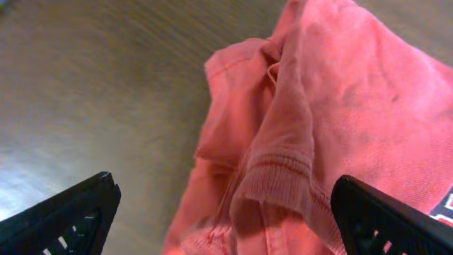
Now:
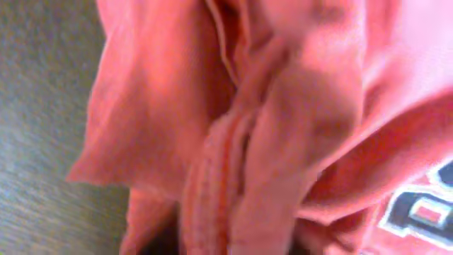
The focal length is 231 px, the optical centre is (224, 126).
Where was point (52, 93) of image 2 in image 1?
[178, 137]
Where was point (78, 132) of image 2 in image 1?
[190, 159]
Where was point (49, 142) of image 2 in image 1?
[176, 164]
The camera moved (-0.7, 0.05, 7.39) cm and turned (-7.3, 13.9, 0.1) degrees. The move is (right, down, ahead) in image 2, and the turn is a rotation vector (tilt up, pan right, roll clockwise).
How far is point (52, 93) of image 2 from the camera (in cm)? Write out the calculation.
Match in image 1: (178, 137)
Lens distortion: small
With the camera's turn undone = (178, 137) rotated by (7.3, -13.9, -0.1) degrees = (115, 107)
Disparity in x = 115 - 52 = 63 px
Pixels from centre = 115 - 224 = -109 px
Depth = (focal length * move right - pixels from centre * move ahead) / disparity = (231 * (-0.7) - (-109) * 7.39) / 63 = (-161.7 - (-805.51)) / 63 = 643.81 / 63 = 10.2 cm
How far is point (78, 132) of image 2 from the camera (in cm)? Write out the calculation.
Match in image 1: (190, 159)
Lens distortion: small
With the camera's turn undone = (190, 159) rotated by (7.3, -13.9, -0.1) degrees = (130, 131)
Disparity in x = 130 - 78 = 52 px
Pixels from centre = 130 - 224 = -94 px
Depth = (focal length * move right - pixels from centre * move ahead) / disparity = (231 * (-0.7) - (-94) * 7.39) / 52 = (-161.7 - (-694.66)) / 52 = 532.96 / 52 = 10.2 cm
